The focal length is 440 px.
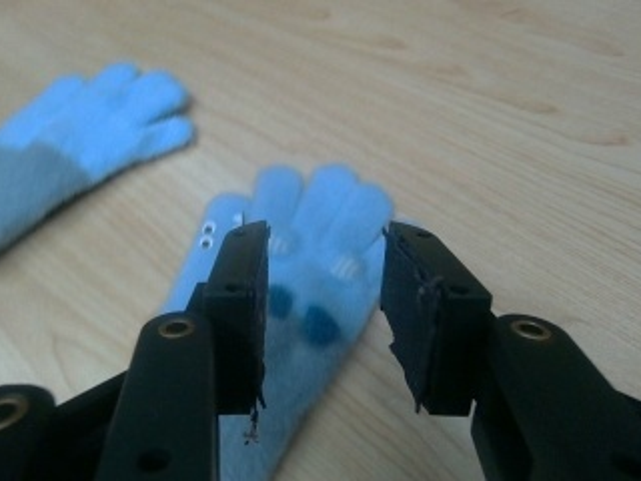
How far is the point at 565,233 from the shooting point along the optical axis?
0.187m

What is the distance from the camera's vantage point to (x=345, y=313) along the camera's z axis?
0.164 meters

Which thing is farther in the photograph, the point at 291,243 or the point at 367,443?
the point at 291,243

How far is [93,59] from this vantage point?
24.0 centimetres

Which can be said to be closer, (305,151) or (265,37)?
(305,151)

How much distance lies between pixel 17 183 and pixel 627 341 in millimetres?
251

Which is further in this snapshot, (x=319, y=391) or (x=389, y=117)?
(x=389, y=117)

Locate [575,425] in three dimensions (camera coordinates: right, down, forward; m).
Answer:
(0.030, 0.022, 0.054)

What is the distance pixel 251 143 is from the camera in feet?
0.688

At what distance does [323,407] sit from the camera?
0.152m

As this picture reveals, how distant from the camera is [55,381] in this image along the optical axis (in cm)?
15.4

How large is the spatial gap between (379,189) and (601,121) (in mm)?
115

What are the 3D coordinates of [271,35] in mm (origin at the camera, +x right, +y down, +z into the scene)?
(-29, -118, 249)

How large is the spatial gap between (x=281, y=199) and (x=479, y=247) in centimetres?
8.5

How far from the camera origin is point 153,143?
20.0 centimetres

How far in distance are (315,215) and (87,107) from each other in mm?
128

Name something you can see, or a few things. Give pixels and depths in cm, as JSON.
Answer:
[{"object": "blue glove", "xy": [301, 301], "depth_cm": 16.2}]

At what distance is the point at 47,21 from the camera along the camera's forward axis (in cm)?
25.6
